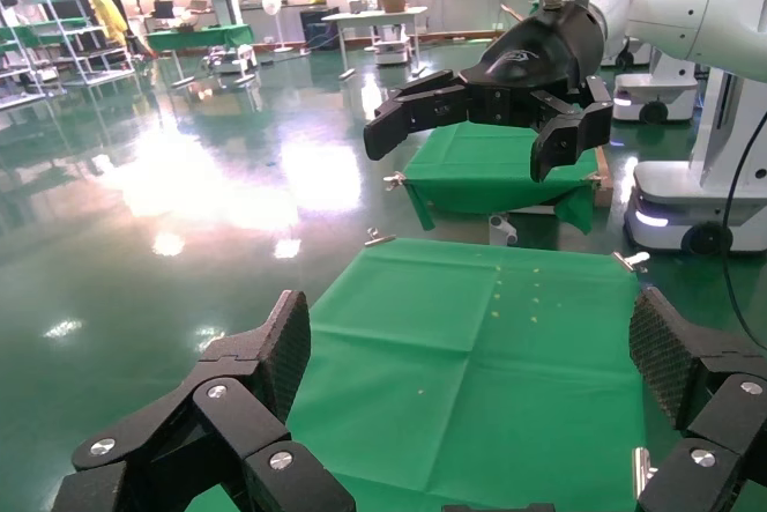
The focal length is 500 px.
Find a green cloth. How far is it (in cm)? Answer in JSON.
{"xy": [467, 171], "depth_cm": 148.9}
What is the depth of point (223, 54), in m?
5.710
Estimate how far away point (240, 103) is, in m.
4.463
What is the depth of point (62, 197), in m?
2.875
